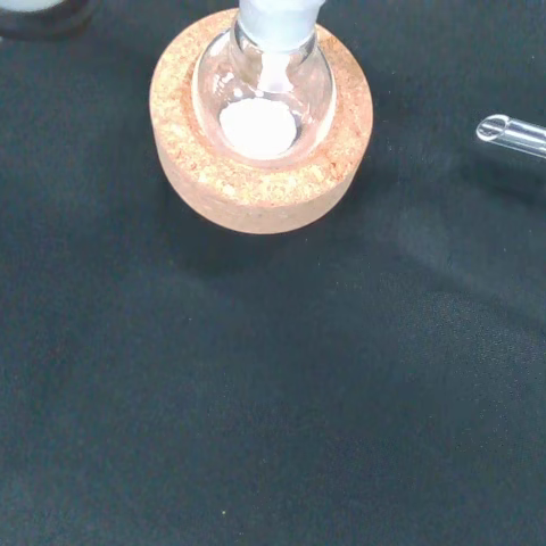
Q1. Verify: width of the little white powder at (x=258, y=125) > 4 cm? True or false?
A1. False

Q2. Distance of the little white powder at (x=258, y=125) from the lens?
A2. 23.9 cm

